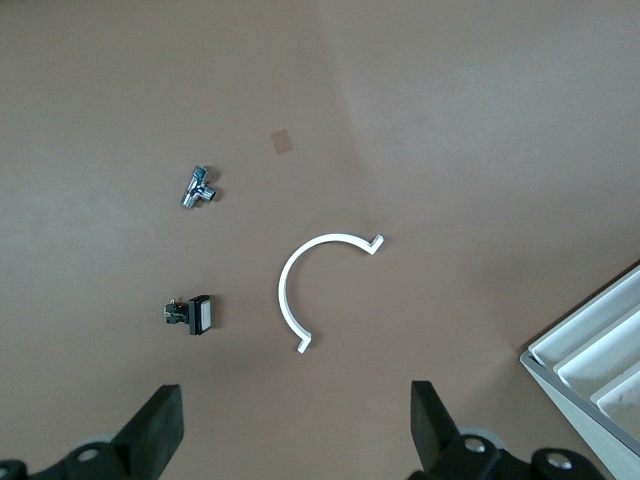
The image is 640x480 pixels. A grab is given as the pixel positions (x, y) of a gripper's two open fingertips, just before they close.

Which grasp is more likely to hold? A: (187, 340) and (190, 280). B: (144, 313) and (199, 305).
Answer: A

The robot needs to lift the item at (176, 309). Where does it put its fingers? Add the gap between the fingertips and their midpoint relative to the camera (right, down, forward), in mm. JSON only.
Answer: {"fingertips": [[187, 289], [189, 336]], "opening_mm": 69, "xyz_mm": [-194, 99, 555]}

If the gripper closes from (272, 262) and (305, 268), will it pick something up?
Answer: Yes

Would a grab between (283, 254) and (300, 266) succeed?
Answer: Yes

